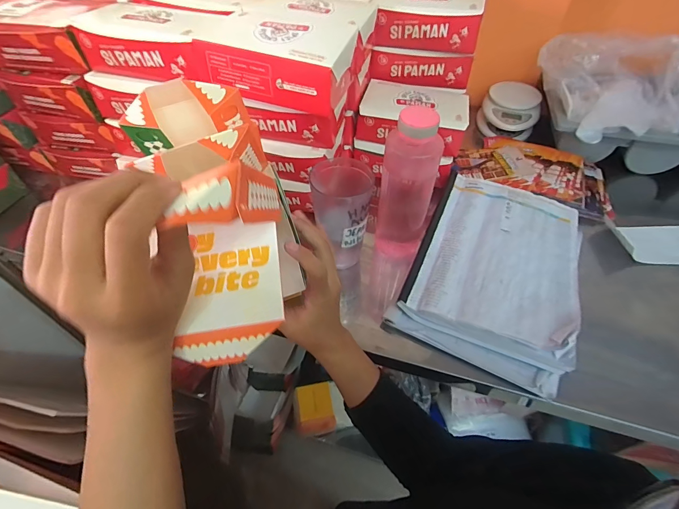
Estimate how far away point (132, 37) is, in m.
0.447
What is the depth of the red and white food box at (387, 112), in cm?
59.7
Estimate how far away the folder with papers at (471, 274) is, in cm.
49.8
